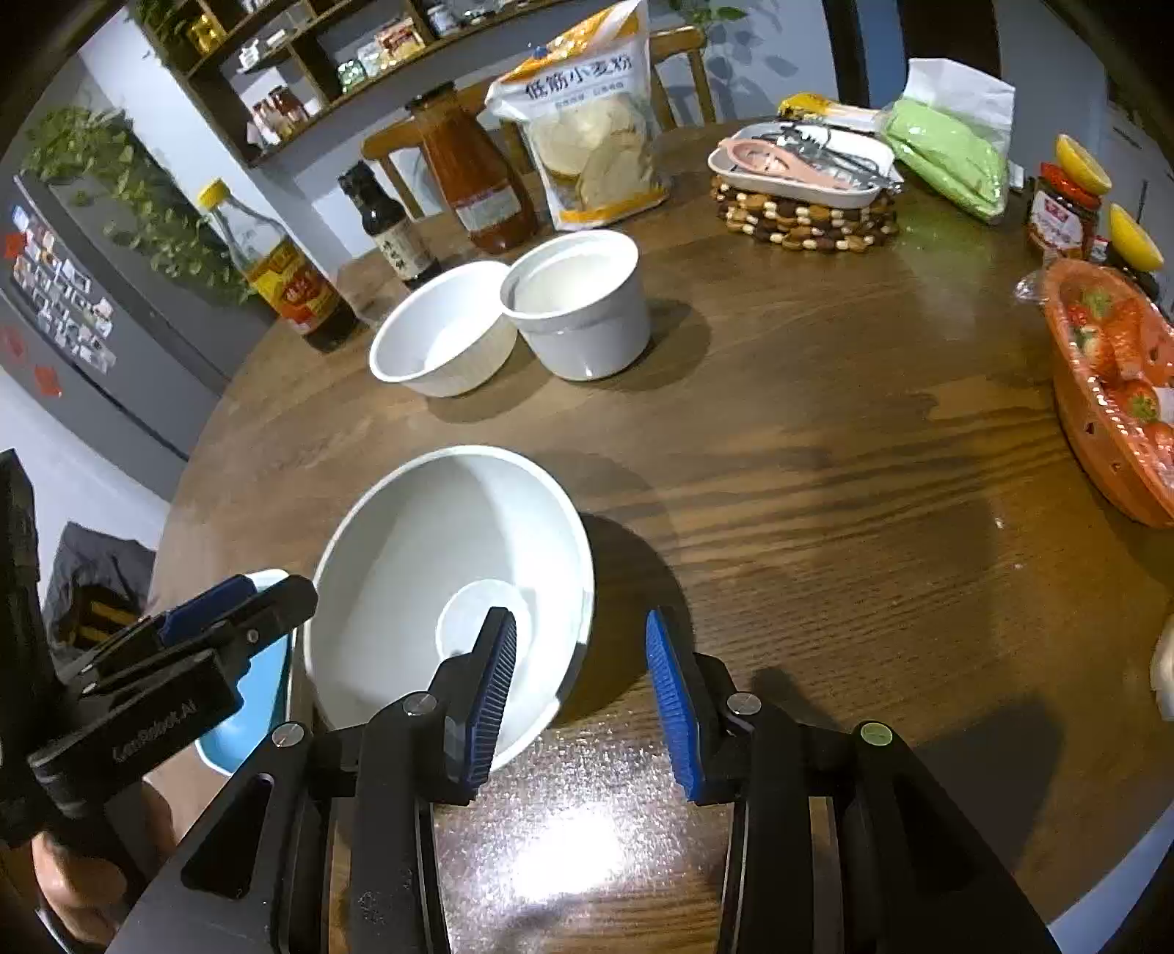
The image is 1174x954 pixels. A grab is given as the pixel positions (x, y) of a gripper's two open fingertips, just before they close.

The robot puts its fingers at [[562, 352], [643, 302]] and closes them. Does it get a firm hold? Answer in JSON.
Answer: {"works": false, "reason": "too_narrow"}

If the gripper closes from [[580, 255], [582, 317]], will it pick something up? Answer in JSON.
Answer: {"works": true}

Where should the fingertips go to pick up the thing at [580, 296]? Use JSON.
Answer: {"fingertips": [[528, 366], [662, 288]]}

